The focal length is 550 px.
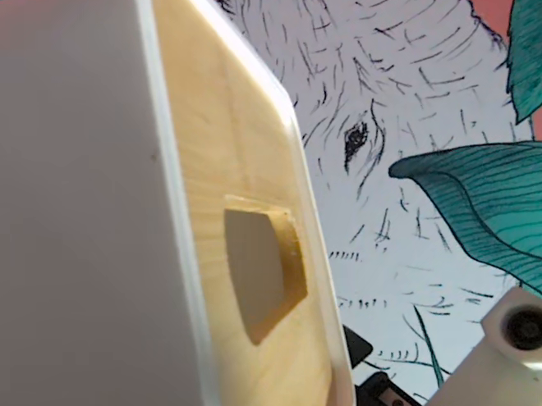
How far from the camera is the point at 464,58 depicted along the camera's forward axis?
776 mm

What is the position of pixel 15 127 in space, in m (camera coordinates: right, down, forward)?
(-0.052, -0.015, 0.104)

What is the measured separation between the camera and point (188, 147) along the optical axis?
0.106 meters

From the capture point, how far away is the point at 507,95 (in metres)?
0.765

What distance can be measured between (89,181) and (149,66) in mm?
23

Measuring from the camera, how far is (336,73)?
802 millimetres

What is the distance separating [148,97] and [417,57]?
2.387 feet

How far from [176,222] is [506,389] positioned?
0.287 m

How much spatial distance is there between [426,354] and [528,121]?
27.4 cm

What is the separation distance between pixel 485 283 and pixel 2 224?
2.346 feet

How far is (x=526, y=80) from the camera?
2.505 ft

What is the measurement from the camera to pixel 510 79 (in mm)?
767

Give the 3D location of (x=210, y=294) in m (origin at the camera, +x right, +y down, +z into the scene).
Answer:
(-0.011, 0.015, 0.101)

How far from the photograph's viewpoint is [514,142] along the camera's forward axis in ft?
2.497

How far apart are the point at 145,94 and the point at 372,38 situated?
2.408 feet

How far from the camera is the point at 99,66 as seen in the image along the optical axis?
100mm

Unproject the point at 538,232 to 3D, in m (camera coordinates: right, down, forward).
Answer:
(0.271, 0.032, 0.752)

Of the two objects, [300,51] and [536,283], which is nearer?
[536,283]

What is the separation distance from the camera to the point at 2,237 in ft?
0.343
